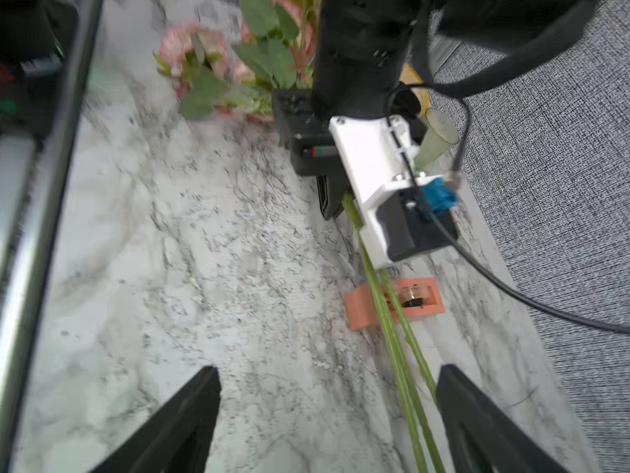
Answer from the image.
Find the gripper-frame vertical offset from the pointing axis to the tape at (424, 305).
down: 15.1 cm

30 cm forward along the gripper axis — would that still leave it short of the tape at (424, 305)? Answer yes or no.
no

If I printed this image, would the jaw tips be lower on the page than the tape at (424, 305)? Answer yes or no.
yes

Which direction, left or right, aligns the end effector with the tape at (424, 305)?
right

